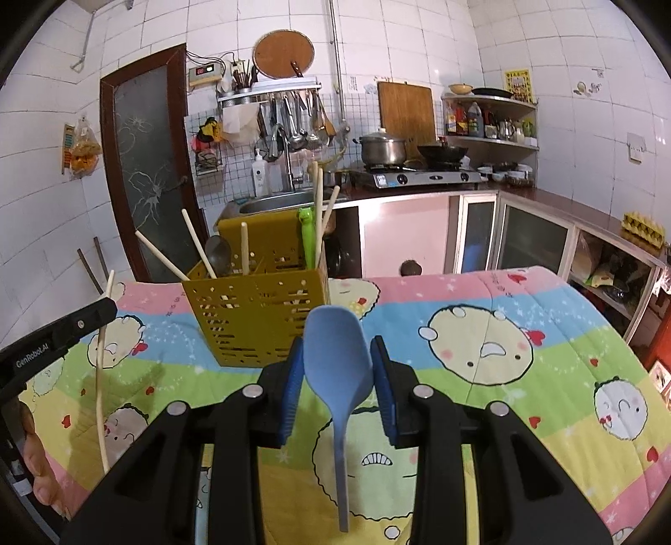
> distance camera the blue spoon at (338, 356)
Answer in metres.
0.110 metres.
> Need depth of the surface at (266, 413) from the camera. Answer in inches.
2.7 inches.
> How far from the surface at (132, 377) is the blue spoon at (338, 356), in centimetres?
34.9 centimetres.
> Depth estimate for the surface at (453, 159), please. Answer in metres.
1.281 metres.
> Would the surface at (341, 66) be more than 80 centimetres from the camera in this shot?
Yes.
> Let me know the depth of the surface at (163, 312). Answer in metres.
0.403 metres.
